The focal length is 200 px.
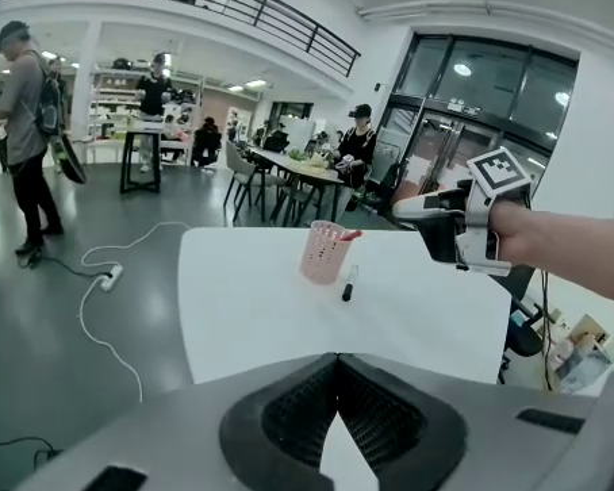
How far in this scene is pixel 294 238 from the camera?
538 mm

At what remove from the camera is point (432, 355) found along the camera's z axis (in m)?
0.29

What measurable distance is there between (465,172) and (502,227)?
4.12 m

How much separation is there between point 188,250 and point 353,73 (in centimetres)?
600.9

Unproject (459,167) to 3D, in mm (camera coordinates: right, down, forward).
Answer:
(2804, -1522, 3097)

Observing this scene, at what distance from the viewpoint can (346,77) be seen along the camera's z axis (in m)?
4.28

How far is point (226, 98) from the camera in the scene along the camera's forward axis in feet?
17.31

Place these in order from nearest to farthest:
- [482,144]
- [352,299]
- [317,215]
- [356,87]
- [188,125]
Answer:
[352,299]
[317,215]
[482,144]
[188,125]
[356,87]

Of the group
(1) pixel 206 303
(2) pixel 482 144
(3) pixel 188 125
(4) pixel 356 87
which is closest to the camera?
(1) pixel 206 303

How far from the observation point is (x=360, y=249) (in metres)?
0.60

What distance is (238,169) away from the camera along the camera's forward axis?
2001 millimetres

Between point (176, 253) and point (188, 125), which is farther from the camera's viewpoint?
point (188, 125)

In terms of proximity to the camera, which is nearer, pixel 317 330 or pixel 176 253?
pixel 317 330

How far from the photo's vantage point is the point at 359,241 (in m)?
0.66

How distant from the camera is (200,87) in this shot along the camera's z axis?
10.184 feet

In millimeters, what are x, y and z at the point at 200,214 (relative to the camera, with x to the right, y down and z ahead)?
(-1164, -342, 2153)

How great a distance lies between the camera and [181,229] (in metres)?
1.80

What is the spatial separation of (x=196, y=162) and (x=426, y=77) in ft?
17.24

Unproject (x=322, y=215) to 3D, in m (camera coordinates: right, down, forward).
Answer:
(0.169, -0.333, 2.264)

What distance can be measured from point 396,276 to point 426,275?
153mm

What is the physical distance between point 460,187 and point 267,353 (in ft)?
1.09

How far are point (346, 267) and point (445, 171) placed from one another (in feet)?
13.41
